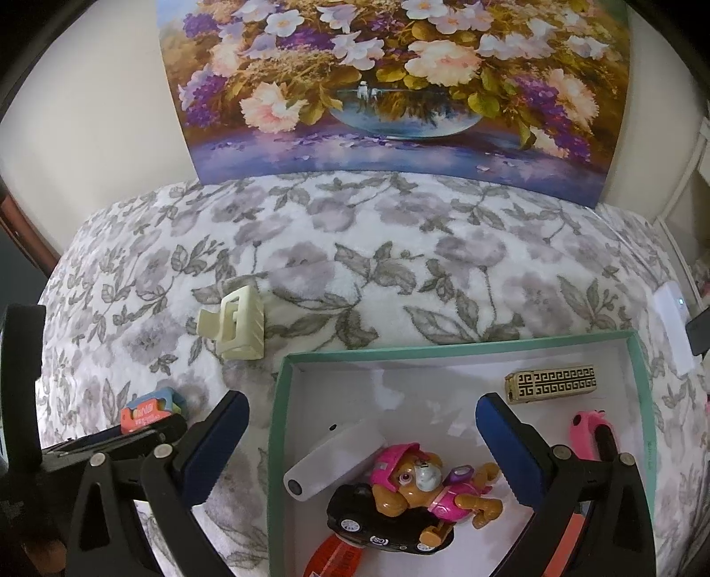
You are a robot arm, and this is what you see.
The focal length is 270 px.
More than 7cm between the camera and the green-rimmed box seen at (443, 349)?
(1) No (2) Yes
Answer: (2) Yes
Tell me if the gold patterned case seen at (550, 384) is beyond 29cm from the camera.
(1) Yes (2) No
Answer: (2) No
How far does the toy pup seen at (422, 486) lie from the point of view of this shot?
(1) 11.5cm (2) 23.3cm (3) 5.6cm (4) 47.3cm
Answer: (1) 11.5cm
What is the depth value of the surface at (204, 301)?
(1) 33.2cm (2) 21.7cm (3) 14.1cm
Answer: (2) 21.7cm
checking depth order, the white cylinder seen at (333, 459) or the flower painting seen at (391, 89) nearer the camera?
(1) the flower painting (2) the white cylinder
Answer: (2) the white cylinder
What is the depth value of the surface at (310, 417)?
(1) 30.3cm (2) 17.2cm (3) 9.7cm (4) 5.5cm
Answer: (2) 17.2cm
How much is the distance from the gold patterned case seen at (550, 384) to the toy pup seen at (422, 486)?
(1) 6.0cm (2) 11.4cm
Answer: (2) 11.4cm
